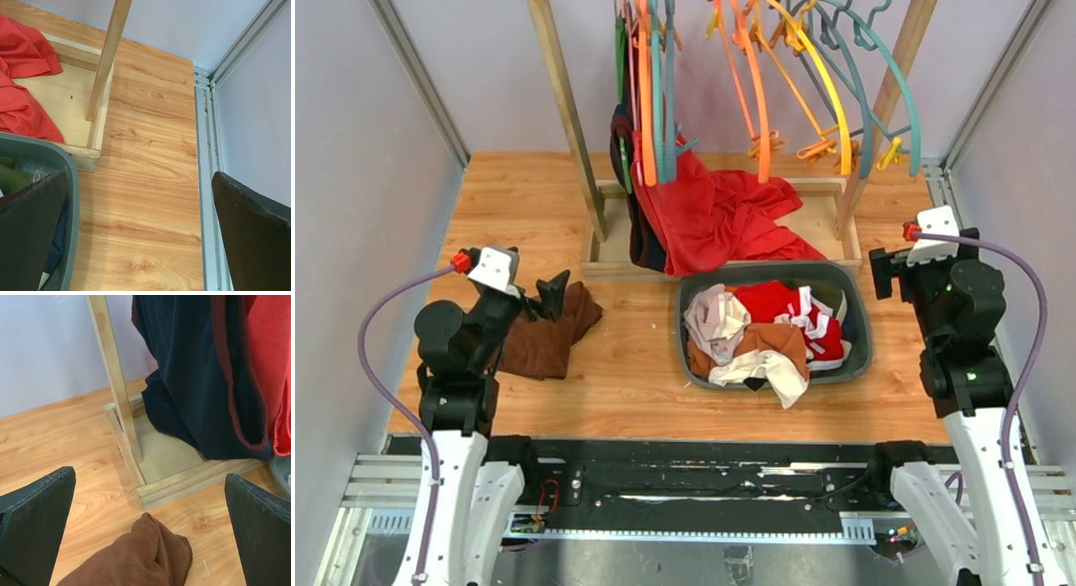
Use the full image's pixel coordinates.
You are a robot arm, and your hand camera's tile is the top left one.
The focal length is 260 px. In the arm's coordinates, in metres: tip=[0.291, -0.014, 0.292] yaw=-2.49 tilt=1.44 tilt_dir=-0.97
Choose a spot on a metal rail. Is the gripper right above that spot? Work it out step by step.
Metal rail: pixel (204, 151)
Spot straight below the gripper: (77, 254)
Offset right in the picture ~ 0.240 m
Offset up in the picture ~ 0.228 m
Picture right, in the arm's axes = (cos(yaw), sin(yaw)) = (cos(-2.49), sin(-2.49)) = (-0.795, -0.606)
Picture up, in the arm's axes = (-sin(yaw), cos(yaw)) = (0.606, -0.795)
Move = offset right * picture right + offset up * picture up = 0.240 * (-0.795, -0.606) + 0.228 * (0.606, -0.795) = (-0.053, -0.327) m
Goal = tip + move = (0.291, -0.014) + (-0.053, -0.327) = (0.238, -0.341) m
Distance to move = sqrt((-0.053)**2 + (-0.327)**2) = 0.331 m
Lined up (within 0.02 m)? 0.331 >= 0.02, so no
